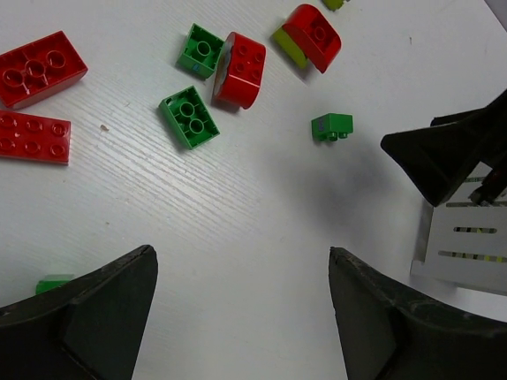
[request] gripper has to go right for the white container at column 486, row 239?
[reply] yep
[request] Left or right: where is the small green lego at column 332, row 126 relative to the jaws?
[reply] right
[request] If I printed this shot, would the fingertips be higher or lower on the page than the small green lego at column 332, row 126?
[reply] lower
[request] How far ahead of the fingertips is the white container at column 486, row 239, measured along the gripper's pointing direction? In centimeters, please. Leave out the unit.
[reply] 14.4
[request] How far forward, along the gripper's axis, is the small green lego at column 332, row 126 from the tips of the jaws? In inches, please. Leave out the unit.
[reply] 8.6
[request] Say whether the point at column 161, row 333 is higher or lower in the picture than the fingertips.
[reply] lower
